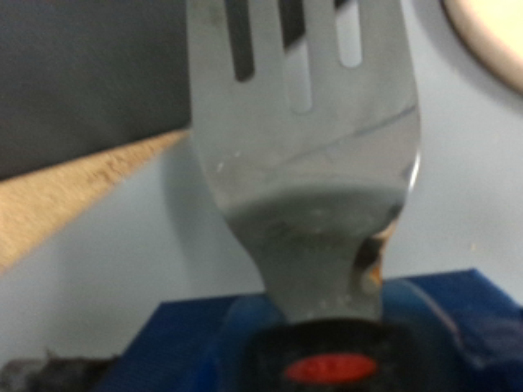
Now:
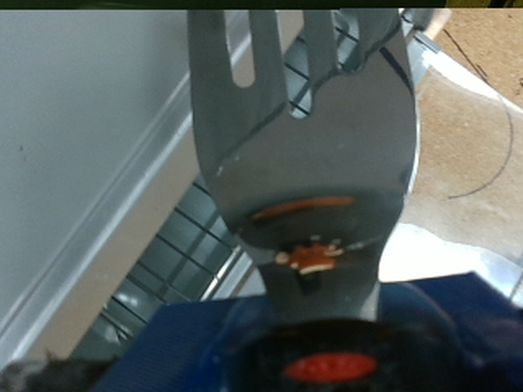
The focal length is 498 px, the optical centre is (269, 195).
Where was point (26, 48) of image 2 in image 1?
out of view
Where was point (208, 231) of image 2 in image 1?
out of view
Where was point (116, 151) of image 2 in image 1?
out of view
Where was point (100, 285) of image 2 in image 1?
out of view
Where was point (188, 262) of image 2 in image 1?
out of view
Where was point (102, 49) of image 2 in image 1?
out of view
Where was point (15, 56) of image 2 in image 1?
out of view
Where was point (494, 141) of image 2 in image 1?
out of view
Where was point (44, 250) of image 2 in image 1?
out of view
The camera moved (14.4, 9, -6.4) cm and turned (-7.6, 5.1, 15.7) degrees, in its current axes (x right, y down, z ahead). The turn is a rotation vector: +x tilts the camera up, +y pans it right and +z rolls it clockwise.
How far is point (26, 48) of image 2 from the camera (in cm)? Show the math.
Match in image 1: out of view, so can't triangulate
Depth ≈ 18.3 cm
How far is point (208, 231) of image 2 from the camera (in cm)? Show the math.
Match in image 1: out of view, so can't triangulate
Depth ≈ 28.7 cm
